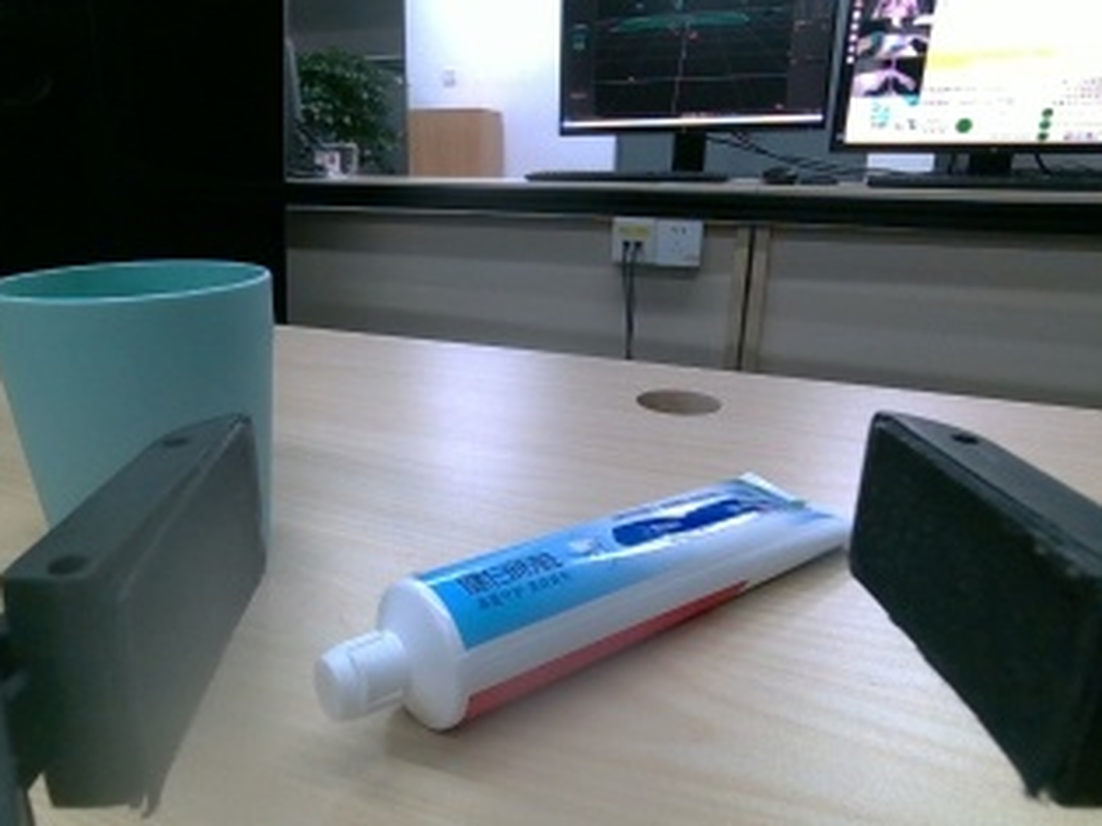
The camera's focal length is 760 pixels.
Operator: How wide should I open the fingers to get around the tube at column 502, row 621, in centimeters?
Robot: 3.4 centimeters.
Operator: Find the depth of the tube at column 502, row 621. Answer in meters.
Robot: 0.185 meters.
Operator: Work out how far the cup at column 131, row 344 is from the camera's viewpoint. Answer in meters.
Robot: 0.210 meters.
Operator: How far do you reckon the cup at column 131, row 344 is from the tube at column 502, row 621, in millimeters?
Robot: 126 millimeters.
